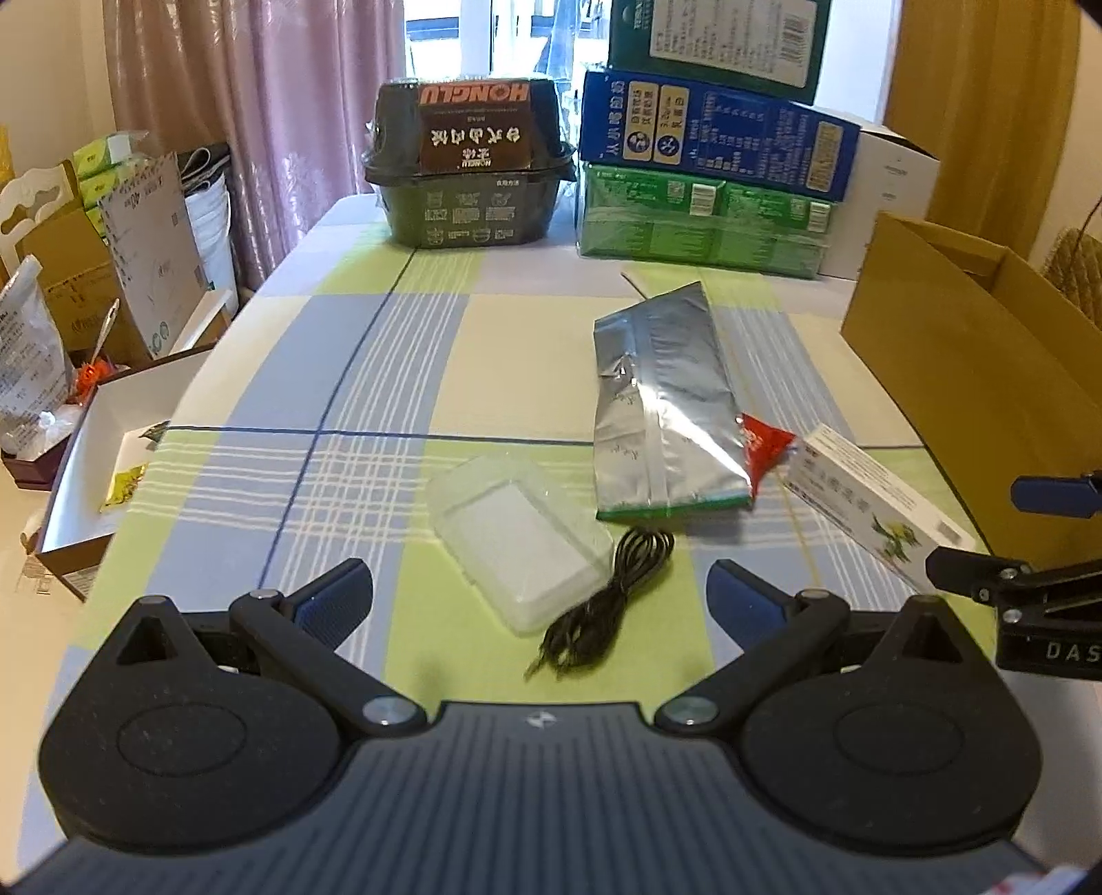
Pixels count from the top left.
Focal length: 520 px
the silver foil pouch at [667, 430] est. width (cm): 7.8
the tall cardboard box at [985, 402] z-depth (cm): 24.8
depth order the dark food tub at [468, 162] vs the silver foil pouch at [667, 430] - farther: dark food tub
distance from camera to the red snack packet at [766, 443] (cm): 28.7
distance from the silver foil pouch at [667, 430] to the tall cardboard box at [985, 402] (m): 0.232
